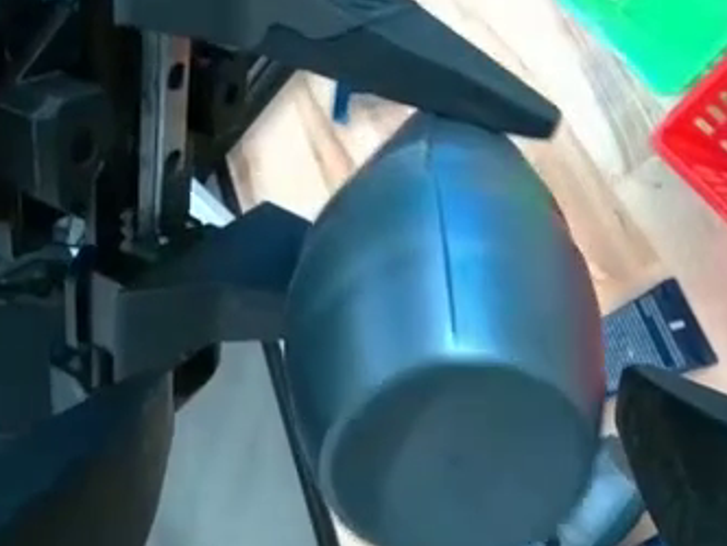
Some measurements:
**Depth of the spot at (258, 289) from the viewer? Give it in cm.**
approximately 15.3cm

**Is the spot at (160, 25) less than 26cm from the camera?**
yes

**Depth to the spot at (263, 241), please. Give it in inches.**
approximately 6.8in

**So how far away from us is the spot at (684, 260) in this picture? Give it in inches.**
approximately 13.8in

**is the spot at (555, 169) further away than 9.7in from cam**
yes

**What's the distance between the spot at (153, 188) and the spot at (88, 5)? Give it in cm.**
approximately 4.4cm

